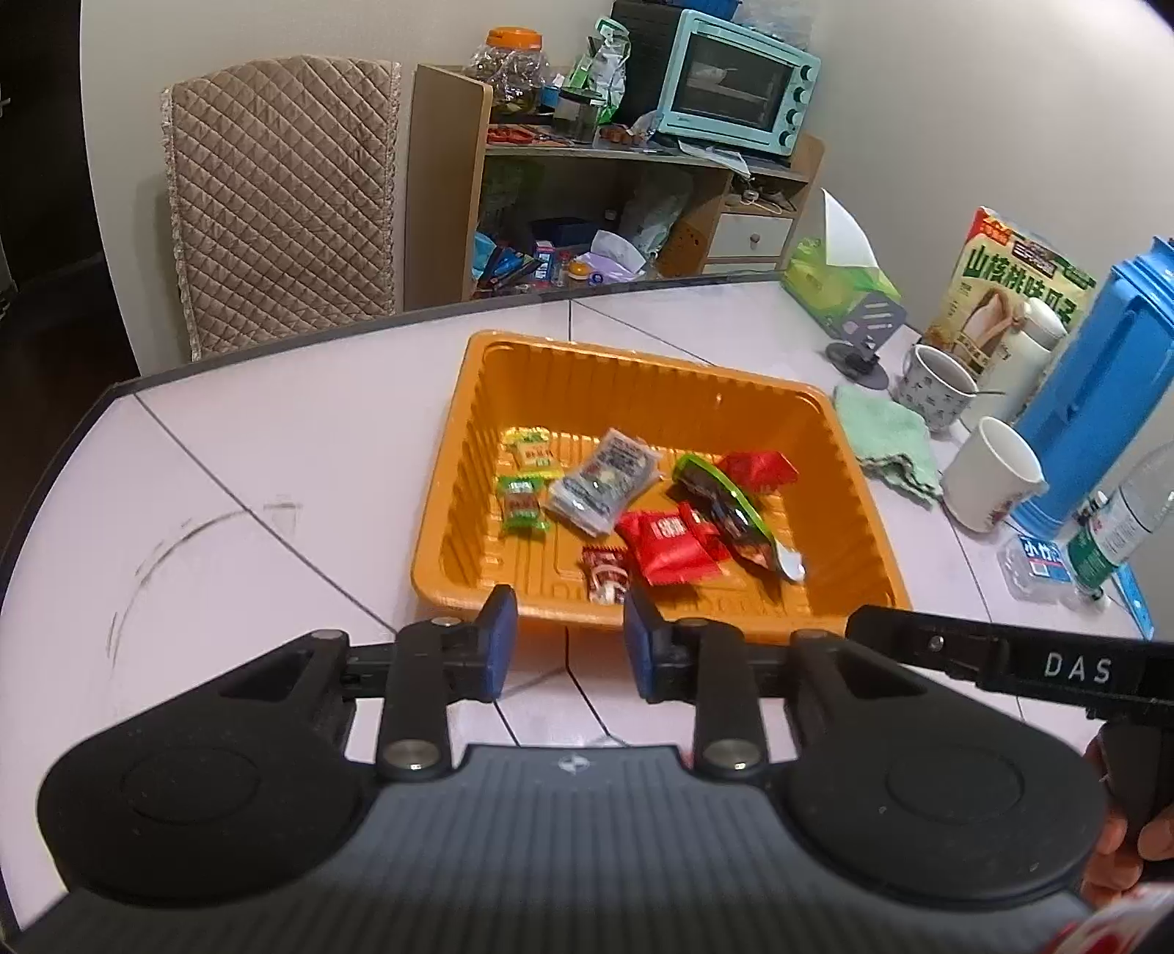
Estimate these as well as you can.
Input: When carrying the tissue box at pixel (853, 303) past obstacles, does the arm need less clearance than with the red candy at pixel (666, 551)?
Output: no
Input: If you stood where the camera is, facing the same way, which way, left or right, would you turn your head to look straight at the tissue box at pixel (853, 303)?
Output: right
Input: Would the horizontal pixel coordinate of the centre be smaller than that of the green cloth at pixel (886, 435)?
Output: yes
Input: Which would you need a smaller bag to carry, the tissue box at pixel (853, 303) or the red candy at pixel (666, 551)?
Output: the red candy
